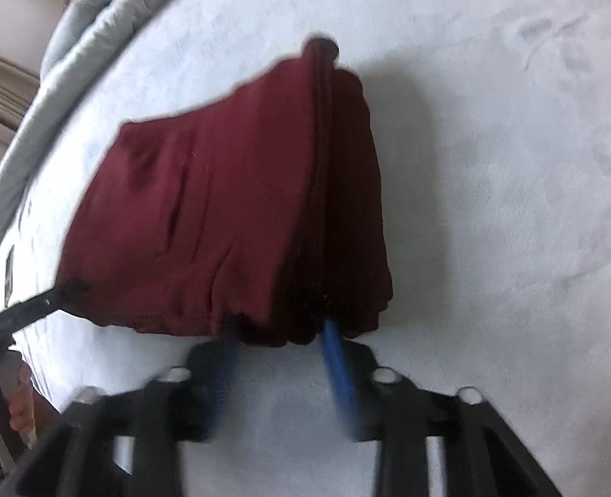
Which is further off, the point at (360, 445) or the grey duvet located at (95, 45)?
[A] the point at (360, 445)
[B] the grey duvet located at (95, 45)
B
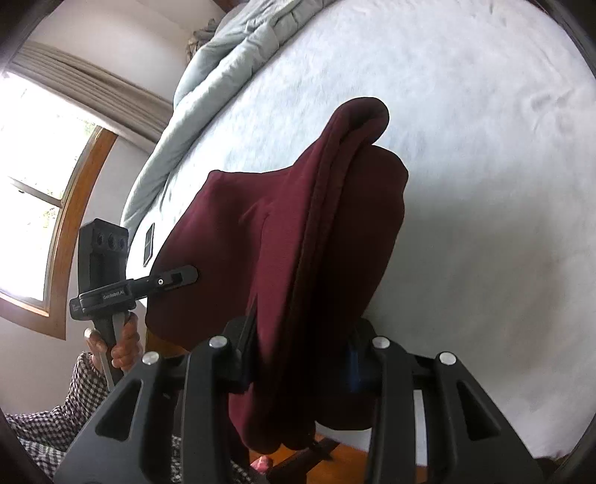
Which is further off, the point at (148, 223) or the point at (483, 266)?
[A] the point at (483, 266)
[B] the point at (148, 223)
B
